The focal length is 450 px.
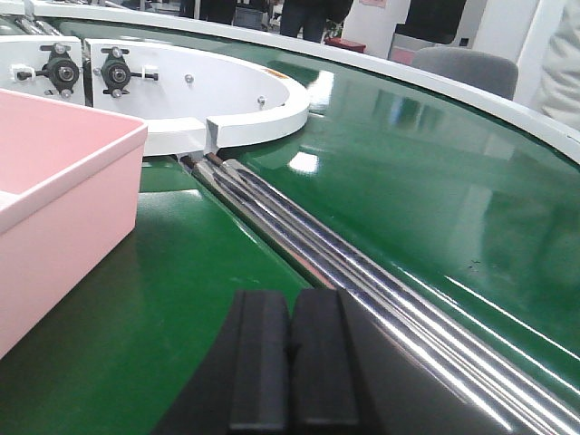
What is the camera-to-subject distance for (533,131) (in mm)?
985

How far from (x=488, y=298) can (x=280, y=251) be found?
0.198 m

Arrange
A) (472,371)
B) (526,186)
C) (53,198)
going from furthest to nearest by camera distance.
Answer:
(526,186) > (472,371) > (53,198)

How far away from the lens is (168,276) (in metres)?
0.365

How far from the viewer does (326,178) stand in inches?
24.14

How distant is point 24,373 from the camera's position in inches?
10.61

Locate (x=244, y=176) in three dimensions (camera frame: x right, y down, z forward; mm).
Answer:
(-59, -34, 574)

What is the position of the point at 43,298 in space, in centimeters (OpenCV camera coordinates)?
(-16.0, 6.3, 29.6)

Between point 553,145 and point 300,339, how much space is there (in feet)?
3.260

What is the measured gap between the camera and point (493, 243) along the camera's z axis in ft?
1.689

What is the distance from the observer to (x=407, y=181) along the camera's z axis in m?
0.641

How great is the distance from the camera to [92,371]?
27.9 centimetres

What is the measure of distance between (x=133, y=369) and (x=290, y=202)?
0.941ft

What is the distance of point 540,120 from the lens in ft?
3.211

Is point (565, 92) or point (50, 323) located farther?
point (565, 92)

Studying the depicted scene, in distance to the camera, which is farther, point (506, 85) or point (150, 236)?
point (506, 85)

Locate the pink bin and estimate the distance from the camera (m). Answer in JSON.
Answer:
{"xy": [54, 208], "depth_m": 0.278}

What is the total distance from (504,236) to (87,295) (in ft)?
1.479
